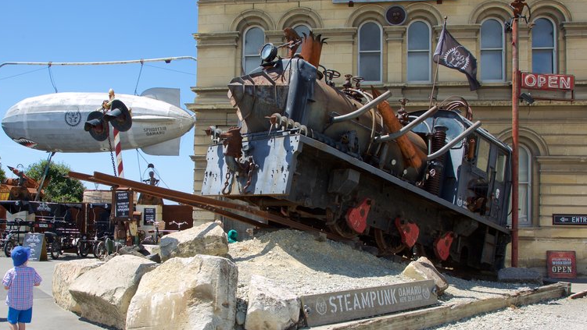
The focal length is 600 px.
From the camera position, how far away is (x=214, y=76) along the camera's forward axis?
20.5 m

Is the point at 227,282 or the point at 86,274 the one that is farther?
the point at 86,274

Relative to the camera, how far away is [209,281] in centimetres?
629

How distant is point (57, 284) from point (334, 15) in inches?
548

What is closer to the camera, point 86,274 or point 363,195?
point 86,274

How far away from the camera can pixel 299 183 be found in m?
9.72

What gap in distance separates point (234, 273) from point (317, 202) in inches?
147

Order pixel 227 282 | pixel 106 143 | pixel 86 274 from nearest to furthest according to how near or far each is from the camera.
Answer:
pixel 227 282, pixel 86 274, pixel 106 143

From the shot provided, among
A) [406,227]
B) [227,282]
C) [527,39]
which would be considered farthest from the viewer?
[527,39]

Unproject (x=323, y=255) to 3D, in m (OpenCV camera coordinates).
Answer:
(0.47, 1.44, 9.45)

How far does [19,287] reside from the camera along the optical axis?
6.33 meters

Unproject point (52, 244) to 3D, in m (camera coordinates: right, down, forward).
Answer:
(-8.13, 2.69, 19.72)

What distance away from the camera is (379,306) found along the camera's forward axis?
7723 mm

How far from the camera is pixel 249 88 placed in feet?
32.0

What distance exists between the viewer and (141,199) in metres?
27.2

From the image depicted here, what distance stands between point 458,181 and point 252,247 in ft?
15.8

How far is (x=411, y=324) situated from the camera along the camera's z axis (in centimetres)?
785

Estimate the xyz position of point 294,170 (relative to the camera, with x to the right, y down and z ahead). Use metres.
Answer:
(0.01, 0.09, 9.22)

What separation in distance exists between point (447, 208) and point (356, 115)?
3612 millimetres

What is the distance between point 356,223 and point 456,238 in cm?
365

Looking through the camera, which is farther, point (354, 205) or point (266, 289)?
point (354, 205)

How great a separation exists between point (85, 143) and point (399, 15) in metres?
18.7

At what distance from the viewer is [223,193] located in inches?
401
